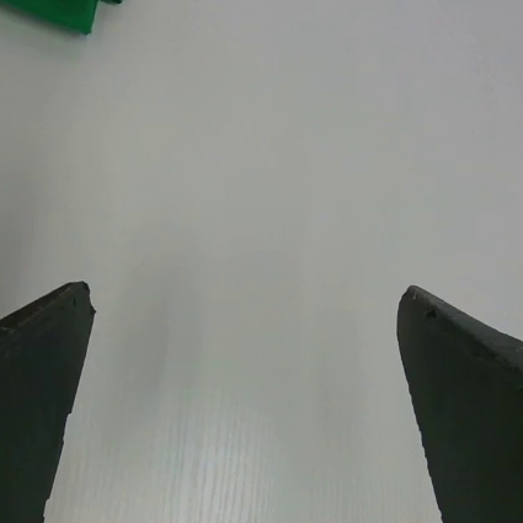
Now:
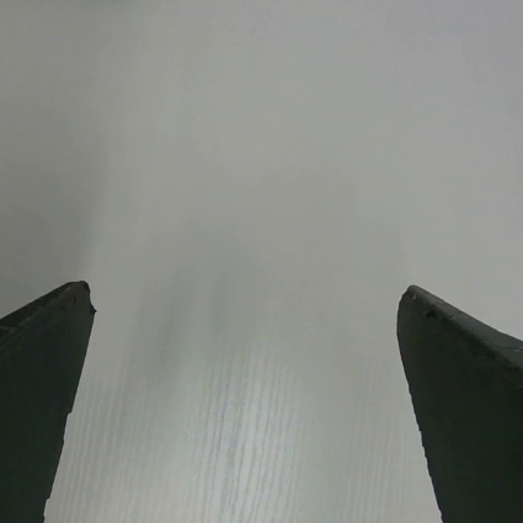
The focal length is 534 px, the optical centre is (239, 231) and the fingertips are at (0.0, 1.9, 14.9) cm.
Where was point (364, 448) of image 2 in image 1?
[321, 464]
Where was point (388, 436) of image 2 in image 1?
[343, 451]
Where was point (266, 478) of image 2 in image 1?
[228, 496]
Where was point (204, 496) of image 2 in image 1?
[170, 516]
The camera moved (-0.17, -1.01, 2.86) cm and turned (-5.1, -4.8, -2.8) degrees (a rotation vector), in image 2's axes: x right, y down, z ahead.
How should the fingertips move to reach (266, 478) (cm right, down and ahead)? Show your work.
Match in image 1: (228, 496)
Lens distortion: small
Without the rotation = (228, 496) rotated by (5.1, 4.8, 2.8) degrees = (261, 440)
Shift in y = 440 − 478 = -38 px
Pixels from centre = 440 − 231 = 209 px
Depth = (focal length × move down − pixels from centre × move ahead) / shift = (534 × (-1.01) − 209 × 2.86) / (-38) = (-539.34 − 597.74) / (-38) = -1137.08 / (-38) = 29.9 cm
Right of the camera = (x − centre x) × depth / focal length = (266 − 239) × 29.9 / 534 = 1.5 cm
Down from the camera = (y − centre y) × depth / focal length = (478 − 231) × 29.9 / 534 = 13.8 cm
Offset = (right, down, depth) − fingertips = (1.5, 13.8, 29.9) − (0.0, 1.9, 14.9) = (1.5, 11.9, 15.0) cm
Between the fingers? no
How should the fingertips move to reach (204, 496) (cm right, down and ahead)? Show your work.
Match in image 1: (170, 516)
Lens distortion: small
Without the rotation = (170, 516) rotated by (5.1, 4.8, 2.8) degrees = (205, 453)
Shift in y = 453 − 496 = -43 px
Pixels from centre = 453 − 231 = 222 px
Depth = (focal length × move down − pixels from centre × move ahead) / shift = (534 × (-1.01) − 222 × 2.86) / (-43) = (-539.34 − 634.92) / (-43) = -1174.26 / (-43) = 27.3 cm
Right of the camera = (x − centre x) × depth / focal length = (204 − 239) × 27.3 / 534 = -1.8 cm
Down from the camera = (y − centre y) × depth / focal length = (496 − 231) × 27.3 / 534 = 13.5 cm
Offset = (right, down, depth) − fingertips = (-1.8, 13.5, 27.3) − (0.0, 1.9, 14.9) = (-1.8, 11.6, 12.4) cm
Between the fingers? no
